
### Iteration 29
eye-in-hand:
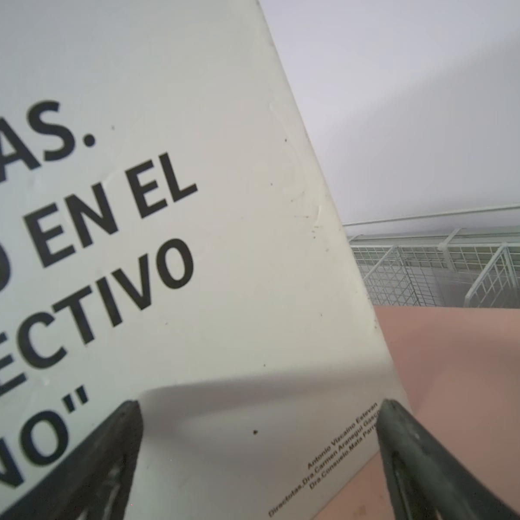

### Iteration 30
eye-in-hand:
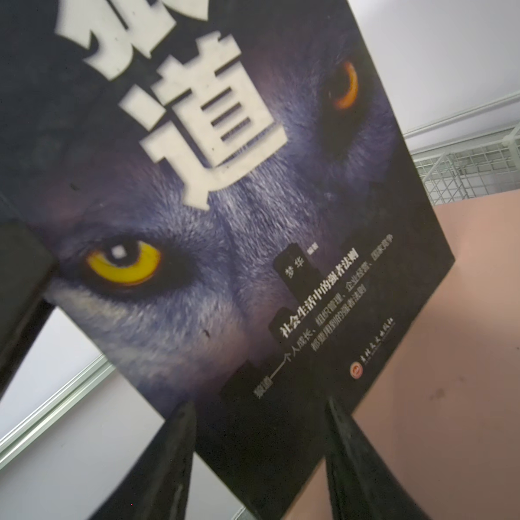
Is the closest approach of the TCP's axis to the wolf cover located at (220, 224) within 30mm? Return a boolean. false
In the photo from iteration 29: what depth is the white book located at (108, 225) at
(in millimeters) 96mm
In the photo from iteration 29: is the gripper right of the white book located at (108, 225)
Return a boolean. true
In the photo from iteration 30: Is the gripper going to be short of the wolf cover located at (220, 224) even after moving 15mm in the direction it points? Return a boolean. true
